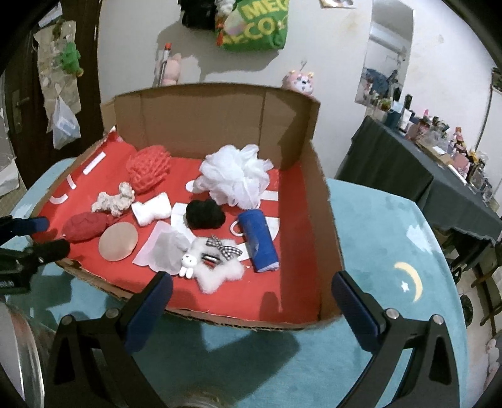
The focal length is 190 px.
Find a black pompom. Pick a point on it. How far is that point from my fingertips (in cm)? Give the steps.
Where the fingertips would meet: at (253, 271), depth ≈ 12.9 cm
Black pompom: at (206, 214), depth ≈ 20.2 cm
Forward = object depth − fingertip depth = 20.2 − 12.9 = 7.3 cm
Right of the fingertips ≈ -4.9 cm
Down from the fingertips ≈ -4.0 cm
Total distance = √(forward² + right² + down²) = √(7.3² + (-4.9)² + (-4.0)²) = 9.7 cm
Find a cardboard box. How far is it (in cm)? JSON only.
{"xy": [194, 119], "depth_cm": 27.2}
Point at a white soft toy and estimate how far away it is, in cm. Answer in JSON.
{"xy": [156, 208], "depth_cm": 20.4}
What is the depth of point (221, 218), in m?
0.209
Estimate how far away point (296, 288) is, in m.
0.170
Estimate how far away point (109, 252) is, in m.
0.169
